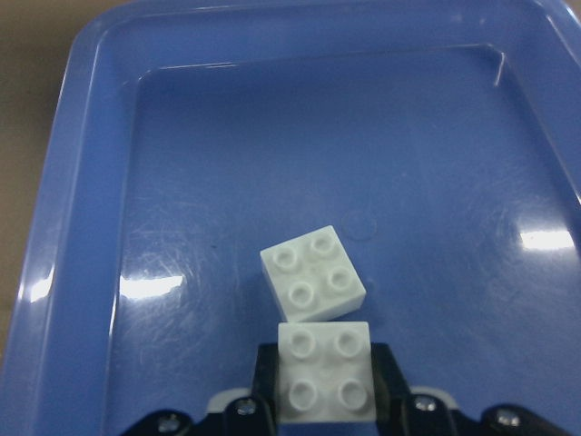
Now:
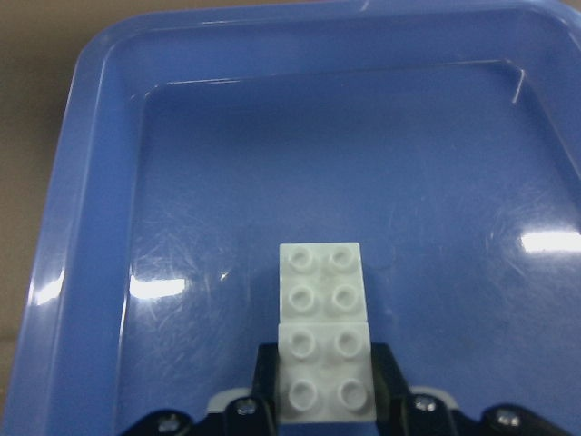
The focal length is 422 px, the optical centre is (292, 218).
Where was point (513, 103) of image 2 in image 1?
[495, 86]
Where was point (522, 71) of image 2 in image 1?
[502, 55]
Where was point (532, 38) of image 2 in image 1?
[511, 22]
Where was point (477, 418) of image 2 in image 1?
on the gripper
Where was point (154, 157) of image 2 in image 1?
[146, 138]
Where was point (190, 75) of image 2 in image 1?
[181, 61]
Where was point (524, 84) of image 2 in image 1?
[504, 68]
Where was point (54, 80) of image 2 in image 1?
[49, 67]
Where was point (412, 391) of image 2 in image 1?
on the gripper
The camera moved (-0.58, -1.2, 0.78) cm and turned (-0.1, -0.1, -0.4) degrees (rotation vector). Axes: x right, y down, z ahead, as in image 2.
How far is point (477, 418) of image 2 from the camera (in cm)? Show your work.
Match in image 1: it moves with the camera, so can't triangulate
Estimated depth ≈ 15.5 cm
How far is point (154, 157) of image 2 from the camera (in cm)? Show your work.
Match in image 1: (146, 138)
Lens distortion: small
Corrected for the turn = (146, 138) rotated by (0.1, 0.1, 0.4) degrees = (147, 136)
Parallax in y = 136 − 157 = -21 px
Pixels from centre = 136 − 218 = -82 px
Depth = (focal length × move down − pixels from centre × move ahead) / parallax = (422 × (-1.2) − (-82) × 0.78) / (-21) = (-506.4 − (-63.96)) / (-21) = -442.44 / (-21) = 21.1 cm
